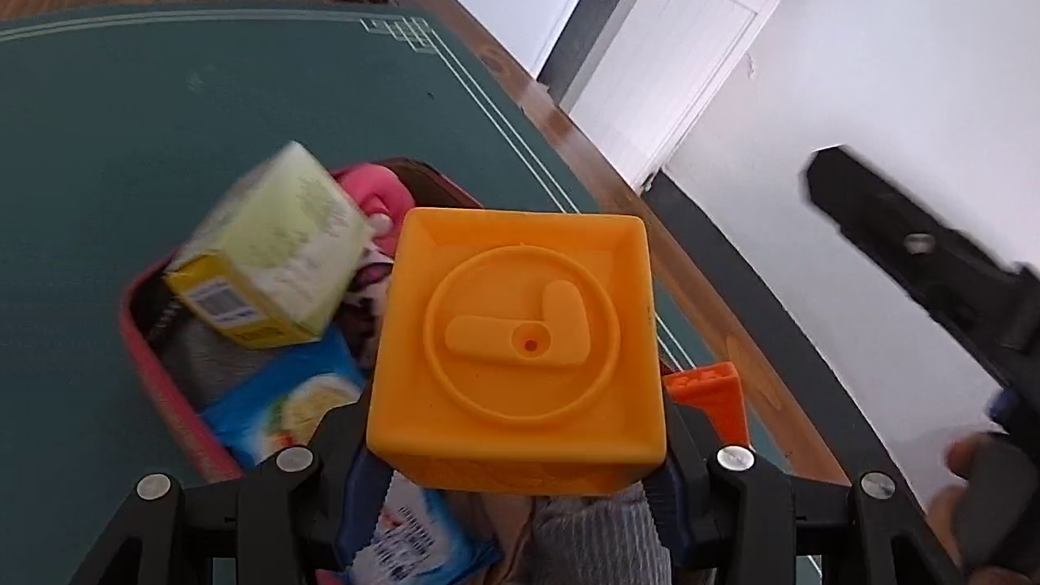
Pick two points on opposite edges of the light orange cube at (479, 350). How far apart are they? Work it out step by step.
Physical size ~ 5.2 cm
Endpoints: (379, 346), (658, 358)
Apparent size = sqrt((658 - 379)**2 + (358 - 346)**2) = 279 px
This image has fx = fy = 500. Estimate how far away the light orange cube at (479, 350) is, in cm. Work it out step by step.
Distance = focal length * physical size / apparent size = 500 * 5.2 / 279 = 9.3 cm
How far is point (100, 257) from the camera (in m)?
0.193
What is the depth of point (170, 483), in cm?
6.3
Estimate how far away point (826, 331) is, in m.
1.399
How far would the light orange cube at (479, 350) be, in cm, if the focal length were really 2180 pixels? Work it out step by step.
Distance = focal length * physical size / apparent size = 2180 * 5.2 / 279 = 40.6 cm
